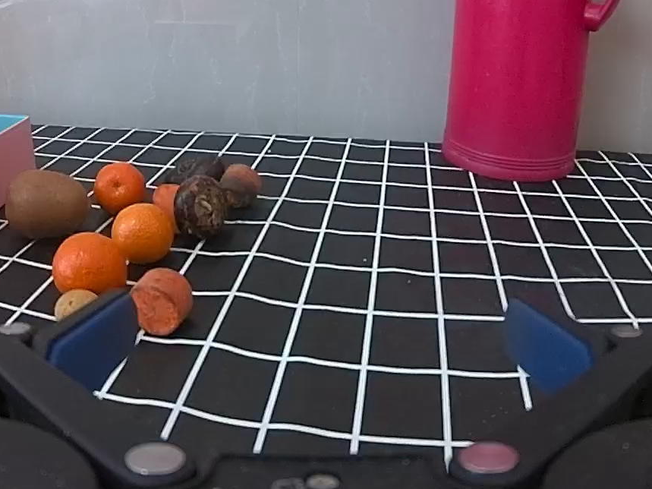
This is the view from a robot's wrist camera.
**With x increasing rightward, is the step dx from the pink thermos jug to the image centre positive?**
no

**Zoomed in at the top of this image and scrolling down, which of the pink thermos jug or the orange fruit @ (x=86, y=262) comes into view first?**
the pink thermos jug

**After a left-right flip of the image, is the orange fruit @ (x=86, y=262) to the right or left of the dark round fruit @ (x=200, y=203)?**
right

**If a gradient fades the image to black at its bottom edge, which of the dark round fruit @ (x=200, y=203) or the pink thermos jug would be dimmed more?**
the dark round fruit

**From which side of the photo should a sideways-moving cover start so that the dark round fruit @ (x=200, y=203) stays visible longer than the orange fruit @ (x=86, y=262), right or left?**
left

**Would a camera move just long enough to touch the pink thermos jug be too short to touch the orange fruit @ (x=86, y=262)?**
no

